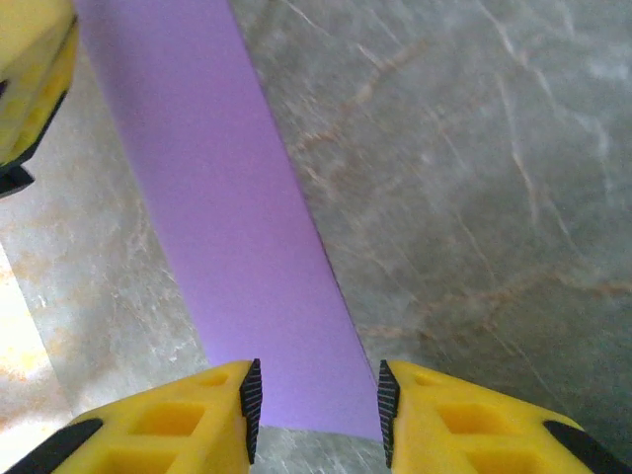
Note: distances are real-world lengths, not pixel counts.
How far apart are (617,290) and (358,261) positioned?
55 mm

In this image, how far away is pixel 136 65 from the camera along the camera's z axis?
5.88 inches

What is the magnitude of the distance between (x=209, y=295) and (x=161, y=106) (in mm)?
78

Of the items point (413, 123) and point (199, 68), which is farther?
point (199, 68)

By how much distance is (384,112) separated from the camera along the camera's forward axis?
84 mm

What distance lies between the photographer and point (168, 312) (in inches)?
7.93

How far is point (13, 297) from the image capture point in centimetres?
61.1

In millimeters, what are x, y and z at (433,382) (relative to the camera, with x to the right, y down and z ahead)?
(23, 30, 78)

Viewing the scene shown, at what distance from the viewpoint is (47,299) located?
43.7 centimetres

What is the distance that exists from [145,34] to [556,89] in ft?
0.447

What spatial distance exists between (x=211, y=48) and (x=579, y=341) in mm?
120

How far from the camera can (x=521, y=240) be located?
72 millimetres

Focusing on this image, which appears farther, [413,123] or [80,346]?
[80,346]

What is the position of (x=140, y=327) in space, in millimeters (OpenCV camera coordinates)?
(-112, 58, 239)

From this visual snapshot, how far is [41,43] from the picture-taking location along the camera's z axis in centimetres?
12.0

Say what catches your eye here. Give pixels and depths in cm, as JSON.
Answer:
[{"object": "long strip", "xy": [227, 197], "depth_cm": 13.4}]

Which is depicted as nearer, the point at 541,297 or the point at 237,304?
the point at 541,297

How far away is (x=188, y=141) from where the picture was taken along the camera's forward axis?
0.140 metres
